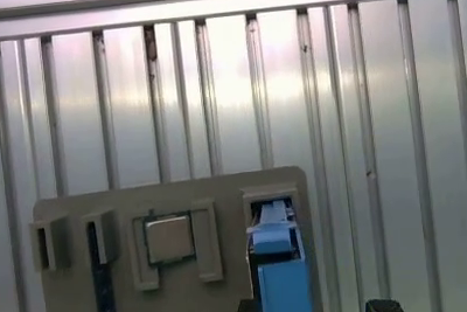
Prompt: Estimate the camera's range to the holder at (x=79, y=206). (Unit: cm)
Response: 34.6 centimetres

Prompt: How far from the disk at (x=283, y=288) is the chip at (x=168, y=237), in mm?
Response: 164 millimetres

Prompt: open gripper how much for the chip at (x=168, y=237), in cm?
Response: 3.2 centimetres

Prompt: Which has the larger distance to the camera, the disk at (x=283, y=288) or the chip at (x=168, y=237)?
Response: The chip

